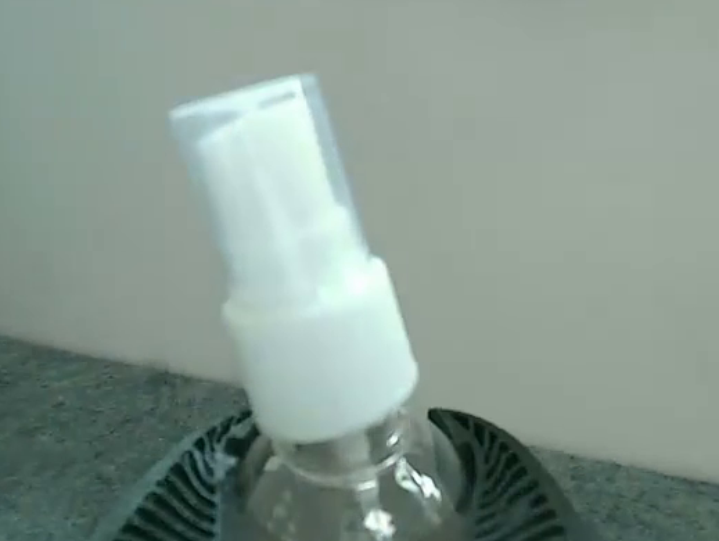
* **the point at (463, 303) distance from lens:** 277 mm
* **camera proximity the point at (240, 476) vs the point at (696, 380):** the point at (240, 476)
* **sensor-to-point at (525, 39) distance:** 231 mm
* **the point at (496, 393) distance from viewpoint:** 288 mm
* **the point at (446, 218) / the point at (240, 476) distance:** 183 mm
* **the point at (696, 380) / the point at (463, 303) distance:** 102 mm
* **depth at the point at (284, 54):** 260 mm
